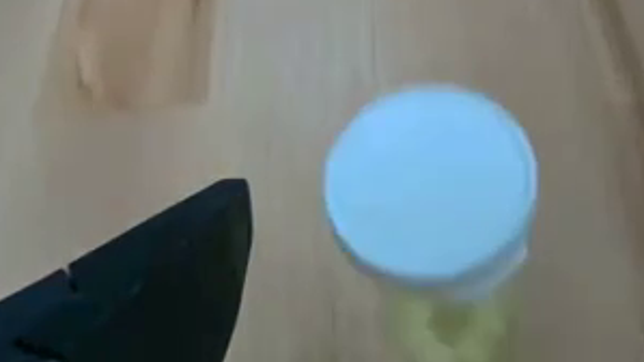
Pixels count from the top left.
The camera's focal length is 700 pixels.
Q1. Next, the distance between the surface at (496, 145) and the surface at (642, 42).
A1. about 9.1 cm

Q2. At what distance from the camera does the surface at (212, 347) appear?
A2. about 9.4 cm

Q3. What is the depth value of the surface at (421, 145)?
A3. about 9.2 cm

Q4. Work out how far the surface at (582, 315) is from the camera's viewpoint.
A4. about 13.2 cm

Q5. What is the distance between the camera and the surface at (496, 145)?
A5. about 9.0 cm

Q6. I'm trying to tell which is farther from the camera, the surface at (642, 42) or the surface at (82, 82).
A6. the surface at (82, 82)

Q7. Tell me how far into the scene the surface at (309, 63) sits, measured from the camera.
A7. about 17.3 cm

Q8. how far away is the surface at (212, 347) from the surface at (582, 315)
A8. about 7.4 cm

